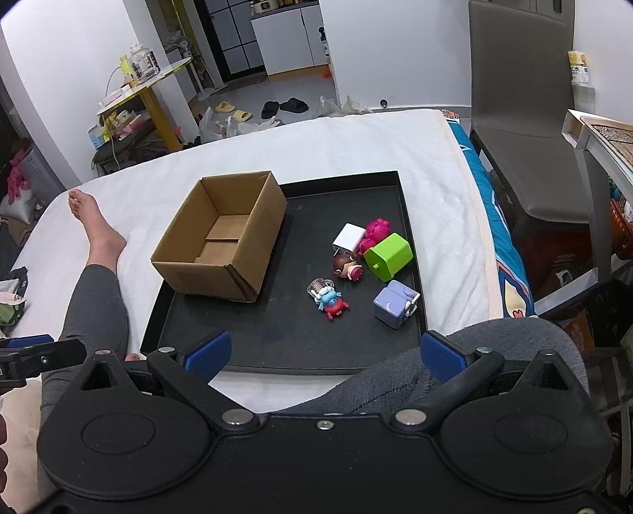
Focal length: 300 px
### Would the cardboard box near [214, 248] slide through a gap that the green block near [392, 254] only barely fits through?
no

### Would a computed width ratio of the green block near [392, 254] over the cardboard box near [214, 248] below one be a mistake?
no

